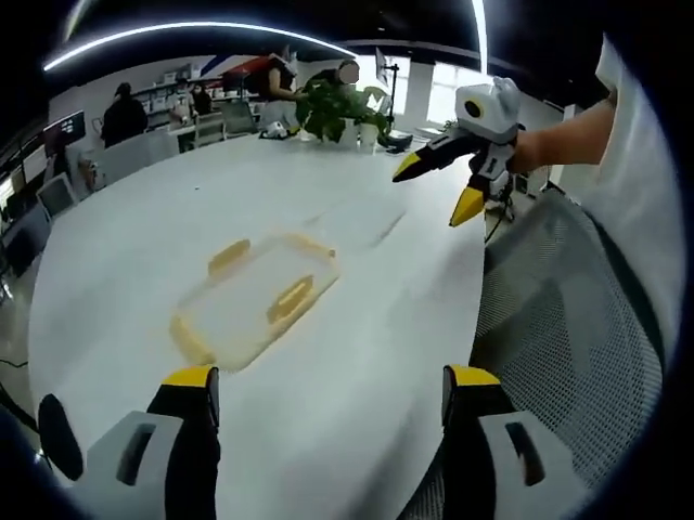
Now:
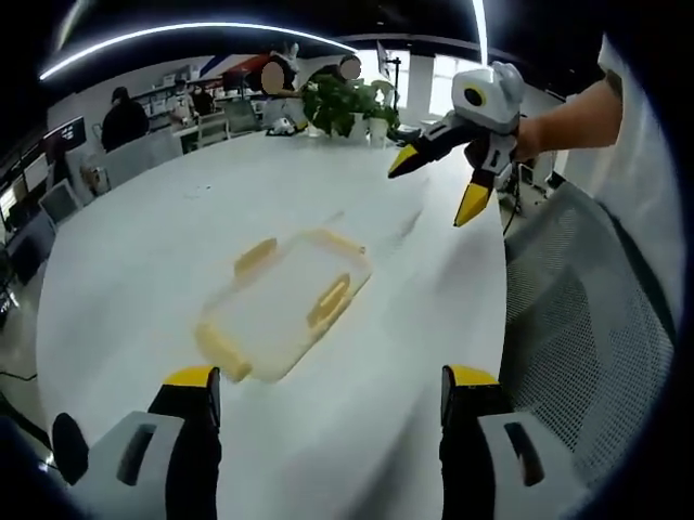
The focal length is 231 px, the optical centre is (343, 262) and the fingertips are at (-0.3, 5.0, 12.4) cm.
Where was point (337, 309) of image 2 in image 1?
[298, 309]
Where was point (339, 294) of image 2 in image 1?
[300, 294]
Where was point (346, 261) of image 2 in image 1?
[314, 263]
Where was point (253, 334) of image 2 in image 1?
[220, 329]
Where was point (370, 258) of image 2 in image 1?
[338, 261]
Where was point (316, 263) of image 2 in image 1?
[285, 264]
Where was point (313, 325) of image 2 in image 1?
[273, 322]
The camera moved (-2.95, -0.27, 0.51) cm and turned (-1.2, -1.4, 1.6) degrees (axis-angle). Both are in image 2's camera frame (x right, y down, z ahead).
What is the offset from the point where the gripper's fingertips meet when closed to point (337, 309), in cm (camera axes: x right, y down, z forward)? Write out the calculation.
Match in image 1: (298, 309)
Lens distortion: small
With the camera's turn undone = (298, 309) rotated by (1.2, 1.4, -1.6) degrees = (305, 305)
Disparity in x = 305 - 337 = -32 px
Pixels from centre = 305 - 343 = -38 px
Depth = (focal length × move right - pixels from centre × move ahead) / disparity = (231 × (-2.95) - (-38) × 0.51) / (-32) = (-681.45 - (-19.38)) / (-32) = -662.07 / (-32) = 20.7 cm
Right of the camera = (x - centre x) × depth / focal length = (337 - 343) × 20.7 / 231 = -0.5 cm
Down from the camera = (y - centre y) × depth / focal length = (309 - 262) × 20.7 / 231 = 4.2 cm
Offset = (right, down, depth) - fingertips = (-0.5, 4.2, 20.7) - (-0.3, 5.0, 12.4) = (-0.2, -0.8, 8.3) cm
Between the fingers? no
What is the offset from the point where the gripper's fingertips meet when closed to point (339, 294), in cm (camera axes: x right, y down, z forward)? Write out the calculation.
Match in image 1: (300, 294)
Lens distortion: small
With the camera's turn undone = (300, 294) rotated by (1.2, 1.4, -1.6) degrees = (307, 290)
Disparity in x = 307 - 339 = -32 px
Pixels from centre = 307 - 343 = -36 px
Depth = (focal length × move right - pixels from centre × move ahead) / disparity = (231 × (-2.95) - (-36) × 0.51) / (-32) = (-681.45 - (-18.36)) / (-32) = -663.09 / (-32) = 20.7 cm
Right of the camera = (x - centre x) × depth / focal length = (339 - 343) × 20.7 / 231 = -0.4 cm
Down from the camera = (y - centre y) × depth / focal length = (294 - 262) × 20.7 / 231 = 2.9 cm
Offset = (right, down, depth) - fingertips = (-0.4, 2.9, 20.7) - (-0.3, 5.0, 12.4) = (-0.1, -2.1, 8.3) cm
Between the fingers? no
